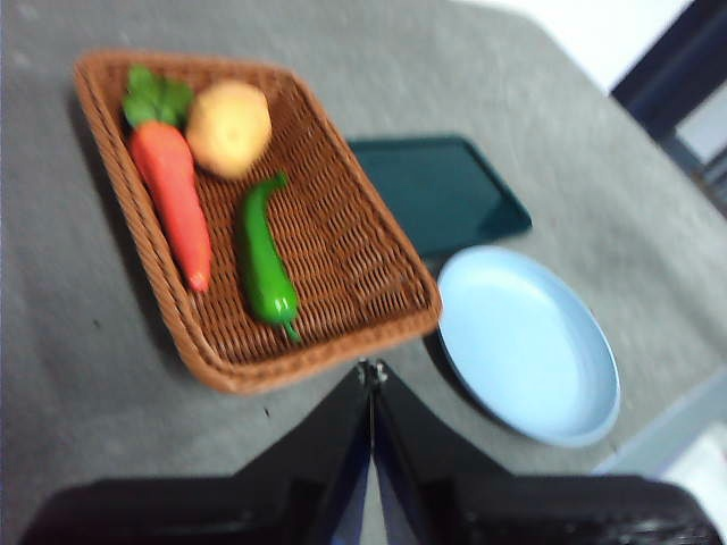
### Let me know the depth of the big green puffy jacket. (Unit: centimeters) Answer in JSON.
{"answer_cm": null}

### Give a pixel on the pepper, and its distance along the optical axis in centimeters. Answer in JSON.
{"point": [264, 257], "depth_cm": 36.8}

### What's the 3D distance the spot at pixel x=199, y=36 to the spot at pixel x=410, y=211? (Unit: centimeters) Answer in JSON.
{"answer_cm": 29.2}

